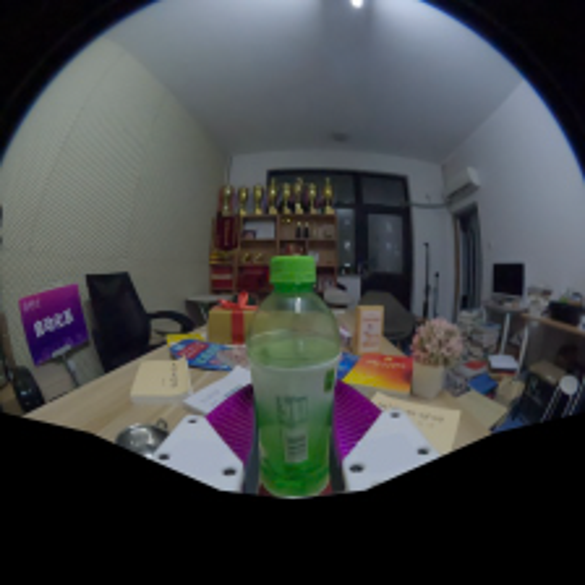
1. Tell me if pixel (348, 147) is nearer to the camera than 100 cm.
No
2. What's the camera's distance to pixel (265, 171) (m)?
About 3.343 m
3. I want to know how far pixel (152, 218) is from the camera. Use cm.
About 183.1 cm
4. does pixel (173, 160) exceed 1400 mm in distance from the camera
Yes
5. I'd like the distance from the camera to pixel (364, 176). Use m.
About 3.241 m
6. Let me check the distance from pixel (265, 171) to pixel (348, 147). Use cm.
About 141.6 cm
